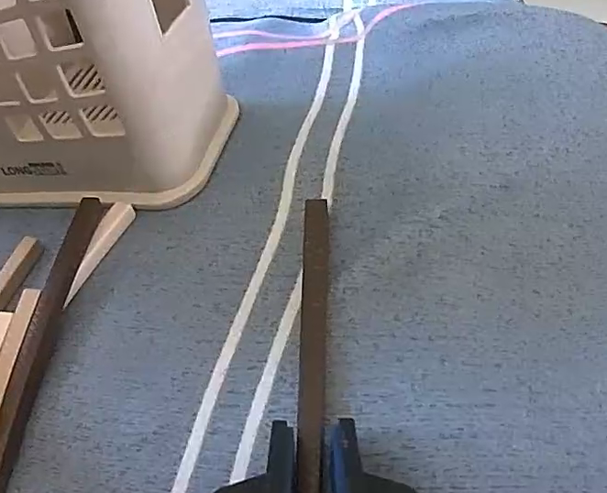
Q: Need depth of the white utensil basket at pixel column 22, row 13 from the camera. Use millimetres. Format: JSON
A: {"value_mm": 137}
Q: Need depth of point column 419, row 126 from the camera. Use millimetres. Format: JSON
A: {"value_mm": 189}
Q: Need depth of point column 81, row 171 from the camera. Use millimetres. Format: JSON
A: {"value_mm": 188}
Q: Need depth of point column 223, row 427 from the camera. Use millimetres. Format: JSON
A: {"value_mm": 134}
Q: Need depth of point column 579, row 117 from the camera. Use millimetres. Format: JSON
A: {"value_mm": 173}
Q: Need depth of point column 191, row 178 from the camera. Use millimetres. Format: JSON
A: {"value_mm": 192}
